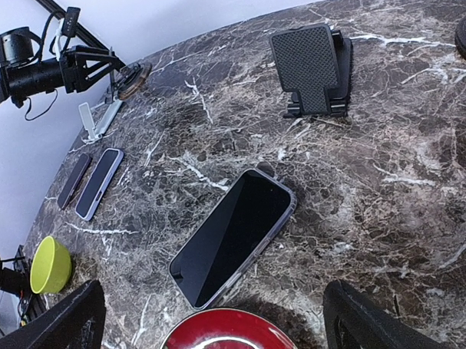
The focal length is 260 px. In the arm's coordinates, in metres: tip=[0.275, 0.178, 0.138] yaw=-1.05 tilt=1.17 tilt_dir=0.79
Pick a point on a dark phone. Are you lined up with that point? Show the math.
Dark phone: at (236, 238)
Spot straight below the gripper: (304, 311)
Gap right in the image: about -0.055 m
Gap up in the image: about 0.077 m
Image right, in the arm's axes = (cos(yaw), sin(yaw)) = (cos(-1.05), sin(-1.05)) = (0.498, -0.867)
Image up, in the arm's axes = (-sin(yaw), cos(yaw)) = (0.867, 0.498)
Move = gap right * image right + gap up * image up = -0.055 * (0.498, -0.867) + 0.077 * (0.867, 0.498) = (0.039, 0.086) m
Target = tip + move = (0.275, 0.178) + (0.039, 0.086) = (0.314, 0.264) m
Length of the move = sqrt(0.039^2 + 0.086^2) = 0.094 m
Lined up (within 0.02 m)? 0.094 >= 0.02, so no
